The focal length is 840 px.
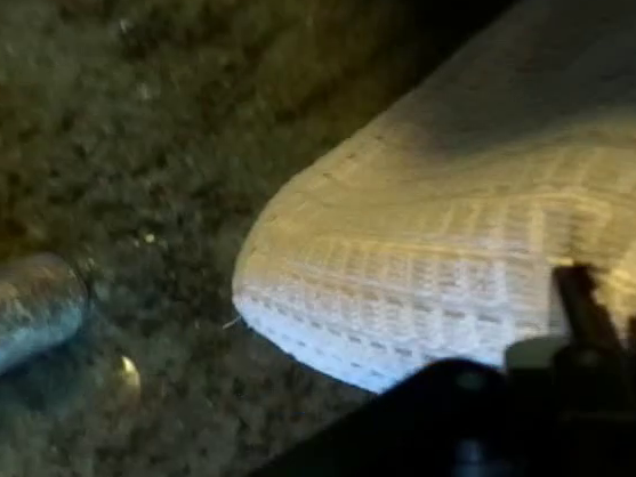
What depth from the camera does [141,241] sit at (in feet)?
1.366

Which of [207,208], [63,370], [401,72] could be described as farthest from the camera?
[63,370]

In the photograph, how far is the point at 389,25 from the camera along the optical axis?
374 millimetres

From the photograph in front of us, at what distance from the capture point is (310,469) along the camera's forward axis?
0.335 ft

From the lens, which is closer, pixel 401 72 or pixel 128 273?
pixel 401 72

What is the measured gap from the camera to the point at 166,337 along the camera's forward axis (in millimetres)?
422

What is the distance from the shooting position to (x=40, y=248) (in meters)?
0.429

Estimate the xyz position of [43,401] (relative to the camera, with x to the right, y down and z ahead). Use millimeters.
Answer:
(-134, 81, 441)

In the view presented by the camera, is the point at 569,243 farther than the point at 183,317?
No

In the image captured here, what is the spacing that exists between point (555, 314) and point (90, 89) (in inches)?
12.11

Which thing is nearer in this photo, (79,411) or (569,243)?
(569,243)

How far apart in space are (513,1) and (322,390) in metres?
0.202

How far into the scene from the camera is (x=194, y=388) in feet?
1.387

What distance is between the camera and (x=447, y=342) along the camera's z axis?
187 millimetres

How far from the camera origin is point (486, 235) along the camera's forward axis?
0.595 feet

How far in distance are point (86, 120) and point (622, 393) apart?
34.3 cm

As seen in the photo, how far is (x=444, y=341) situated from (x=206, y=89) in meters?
0.243

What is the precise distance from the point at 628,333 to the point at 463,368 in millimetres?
38

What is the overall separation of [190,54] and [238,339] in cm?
13.6

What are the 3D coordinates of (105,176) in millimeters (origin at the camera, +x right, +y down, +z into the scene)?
(-99, -29, 415)

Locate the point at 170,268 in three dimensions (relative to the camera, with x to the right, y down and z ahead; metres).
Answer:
(-0.069, 0.015, 0.415)

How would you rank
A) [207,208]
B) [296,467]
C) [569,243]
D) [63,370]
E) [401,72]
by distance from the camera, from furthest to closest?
[63,370], [207,208], [401,72], [569,243], [296,467]

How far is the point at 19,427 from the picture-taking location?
17.59 inches
